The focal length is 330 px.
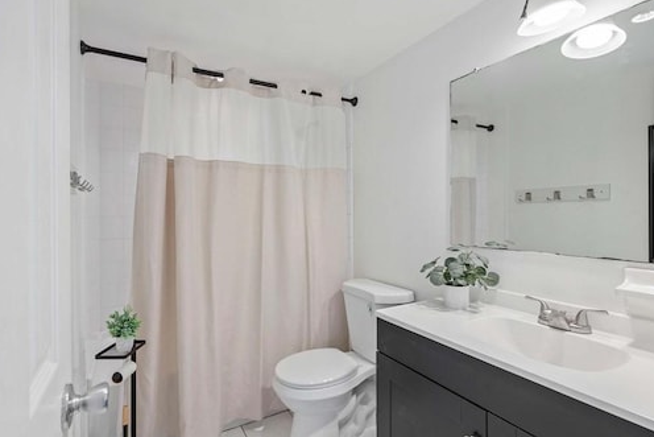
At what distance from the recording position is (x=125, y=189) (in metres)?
1.91

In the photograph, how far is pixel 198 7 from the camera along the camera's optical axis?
4.81 ft

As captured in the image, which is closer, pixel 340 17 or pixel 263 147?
pixel 340 17

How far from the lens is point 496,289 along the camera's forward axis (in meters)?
1.46

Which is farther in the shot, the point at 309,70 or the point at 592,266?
the point at 309,70

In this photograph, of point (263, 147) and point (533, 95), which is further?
point (263, 147)

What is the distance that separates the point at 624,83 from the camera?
44.2 inches

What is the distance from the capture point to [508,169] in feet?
4.75

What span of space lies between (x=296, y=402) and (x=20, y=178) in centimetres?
152

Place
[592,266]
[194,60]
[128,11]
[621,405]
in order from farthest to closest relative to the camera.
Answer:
[194,60]
[128,11]
[592,266]
[621,405]

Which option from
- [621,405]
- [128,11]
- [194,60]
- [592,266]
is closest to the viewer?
[621,405]

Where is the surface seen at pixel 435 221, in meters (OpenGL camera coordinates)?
(0.55, -0.02, -1.73)

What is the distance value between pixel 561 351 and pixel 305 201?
1.47 meters

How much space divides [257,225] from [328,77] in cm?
108

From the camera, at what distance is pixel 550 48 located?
4.26 ft

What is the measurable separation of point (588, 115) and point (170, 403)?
231 centimetres

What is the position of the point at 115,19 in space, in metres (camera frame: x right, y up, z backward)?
(-0.97, 0.90, -1.51)

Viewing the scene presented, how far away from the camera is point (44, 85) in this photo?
48cm

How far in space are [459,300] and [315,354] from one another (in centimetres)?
86

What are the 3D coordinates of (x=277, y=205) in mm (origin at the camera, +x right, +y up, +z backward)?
(-314, 77, -2060)

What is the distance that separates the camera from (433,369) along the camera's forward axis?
1131 mm

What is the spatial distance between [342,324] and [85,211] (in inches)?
63.1

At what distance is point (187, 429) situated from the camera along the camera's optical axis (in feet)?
5.37
